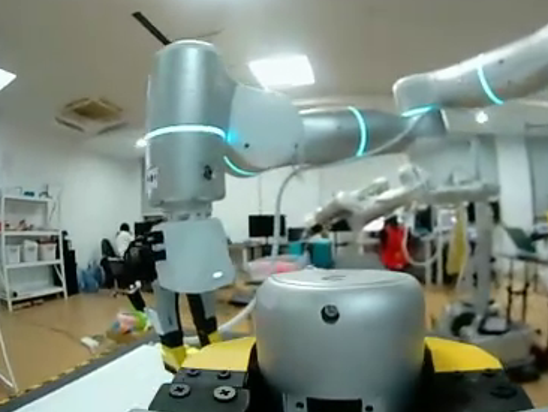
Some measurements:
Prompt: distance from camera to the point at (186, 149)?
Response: The camera is separated from the point at (186, 149) by 32.6 cm.

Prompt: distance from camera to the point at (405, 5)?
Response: The camera is separated from the point at (405, 5) by 194.1 cm.

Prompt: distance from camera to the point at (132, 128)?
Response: The camera is separated from the point at (132, 128) by 456.1 cm.

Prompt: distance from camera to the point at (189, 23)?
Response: The camera is separated from the point at (189, 23) by 226.7 cm.

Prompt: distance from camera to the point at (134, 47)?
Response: The camera is separated from the point at (134, 47) by 251.6 cm.

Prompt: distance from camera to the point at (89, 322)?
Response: The camera is separated from the point at (89, 322) by 297.1 cm.

